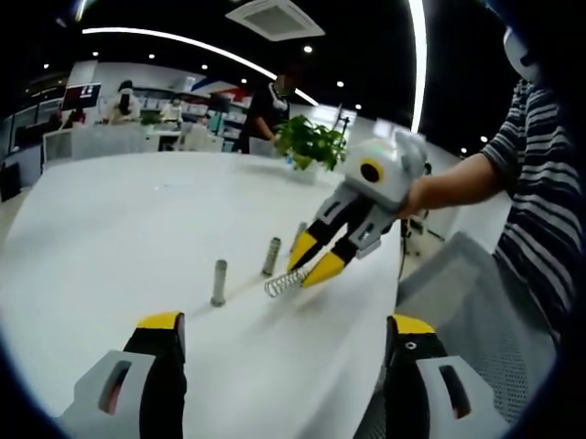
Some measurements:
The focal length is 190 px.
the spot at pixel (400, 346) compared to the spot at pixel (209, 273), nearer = The spot at pixel (400, 346)
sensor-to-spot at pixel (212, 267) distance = 24.6 centimeters
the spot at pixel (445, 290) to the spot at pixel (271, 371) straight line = 30.2 centimeters
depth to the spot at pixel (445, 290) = 24.1 centimeters
